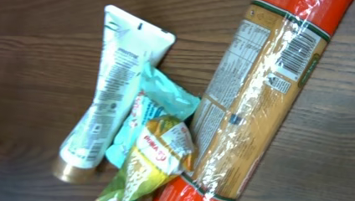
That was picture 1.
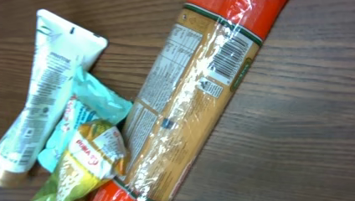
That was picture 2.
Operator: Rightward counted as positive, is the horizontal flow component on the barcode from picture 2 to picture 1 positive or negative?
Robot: positive
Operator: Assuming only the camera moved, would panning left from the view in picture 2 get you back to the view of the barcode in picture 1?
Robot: yes
